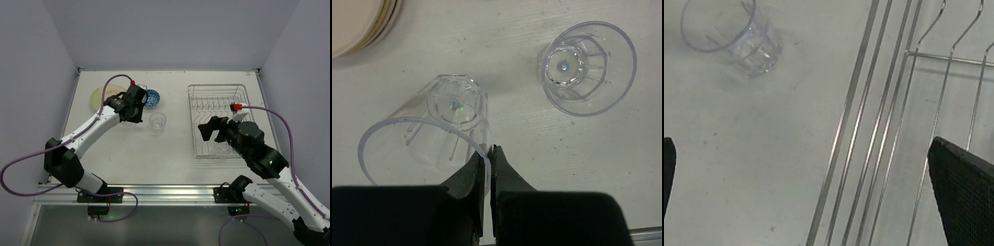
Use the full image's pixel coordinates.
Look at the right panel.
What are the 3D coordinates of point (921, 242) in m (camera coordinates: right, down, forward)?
(0.077, 0.101, 0.381)

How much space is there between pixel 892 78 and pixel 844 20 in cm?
8.8

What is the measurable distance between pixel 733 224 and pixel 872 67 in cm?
20.8

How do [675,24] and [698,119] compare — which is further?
[675,24]

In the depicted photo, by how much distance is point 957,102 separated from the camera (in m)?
0.405

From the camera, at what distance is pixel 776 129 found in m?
0.449

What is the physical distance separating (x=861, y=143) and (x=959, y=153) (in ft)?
0.952

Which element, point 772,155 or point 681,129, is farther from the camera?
point 681,129

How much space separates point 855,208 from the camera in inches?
15.94

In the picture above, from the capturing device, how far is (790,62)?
46.7 cm

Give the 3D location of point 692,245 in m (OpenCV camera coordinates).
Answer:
(-0.138, 0.124, 0.441)

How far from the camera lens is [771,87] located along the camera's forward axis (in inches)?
18.33

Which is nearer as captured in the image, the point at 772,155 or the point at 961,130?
the point at 961,130

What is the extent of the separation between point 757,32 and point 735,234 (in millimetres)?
201

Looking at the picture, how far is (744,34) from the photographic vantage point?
400mm

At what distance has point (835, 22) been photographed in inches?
18.29

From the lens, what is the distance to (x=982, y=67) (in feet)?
1.320
